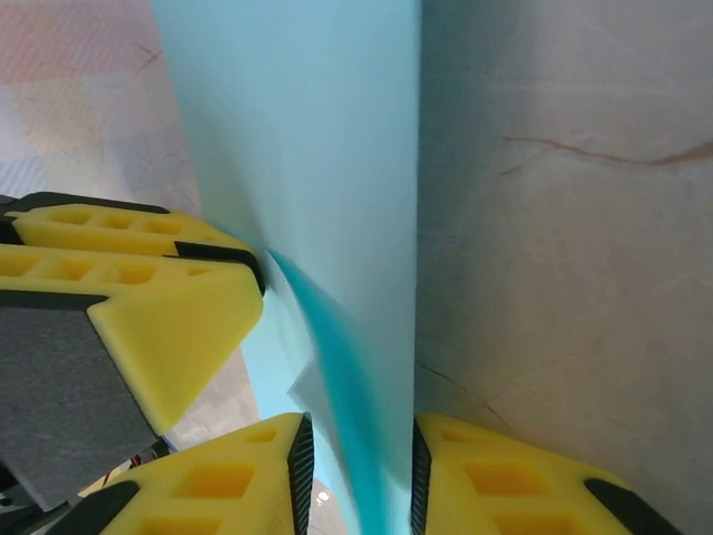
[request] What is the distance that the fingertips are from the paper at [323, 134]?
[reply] Approx. 6.1 centimeters
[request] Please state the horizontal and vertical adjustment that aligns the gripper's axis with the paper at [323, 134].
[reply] Left 0.7 centimeters; up 5.9 centimeters
